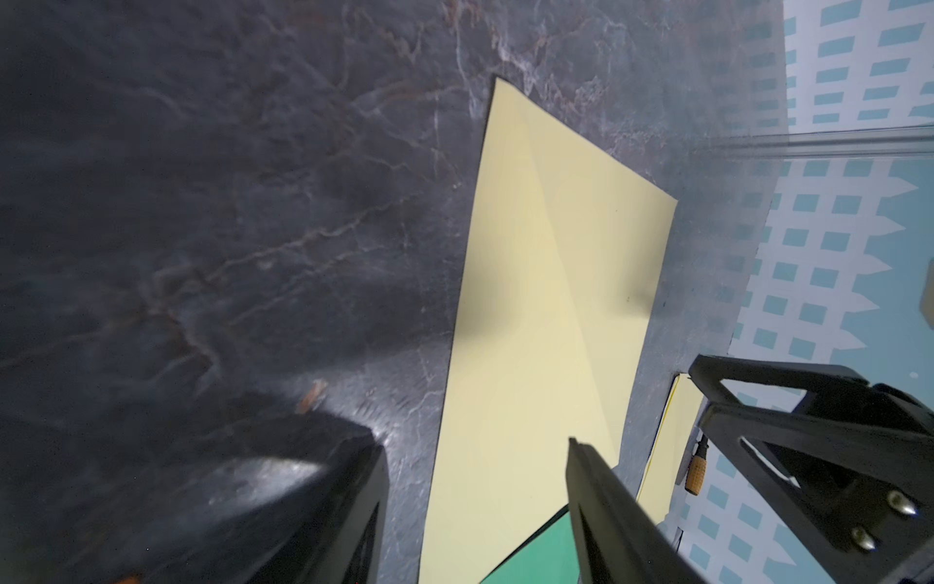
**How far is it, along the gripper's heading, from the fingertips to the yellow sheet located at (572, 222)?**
7.3 cm

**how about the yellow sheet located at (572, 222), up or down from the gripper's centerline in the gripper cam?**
up

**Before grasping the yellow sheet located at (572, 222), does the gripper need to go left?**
no

